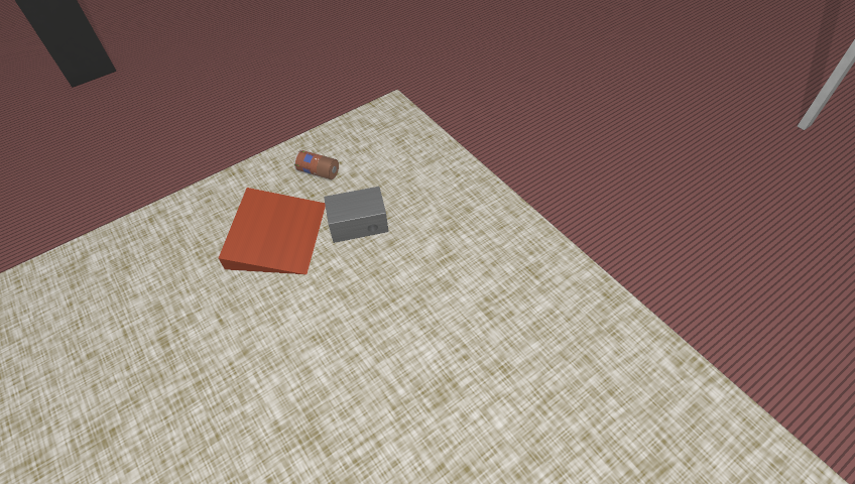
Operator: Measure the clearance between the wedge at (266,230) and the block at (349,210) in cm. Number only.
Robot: 0.9
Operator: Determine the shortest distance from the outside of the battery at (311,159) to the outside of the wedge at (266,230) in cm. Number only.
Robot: 4.2
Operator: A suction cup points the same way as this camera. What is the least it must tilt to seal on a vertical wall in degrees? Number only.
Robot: 52
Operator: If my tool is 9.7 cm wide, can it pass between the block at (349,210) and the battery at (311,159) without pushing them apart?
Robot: No.
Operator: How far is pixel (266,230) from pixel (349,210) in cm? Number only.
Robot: 12.5
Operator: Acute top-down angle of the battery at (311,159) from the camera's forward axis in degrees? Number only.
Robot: 66
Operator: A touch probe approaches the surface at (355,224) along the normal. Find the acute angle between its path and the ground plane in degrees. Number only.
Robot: 1
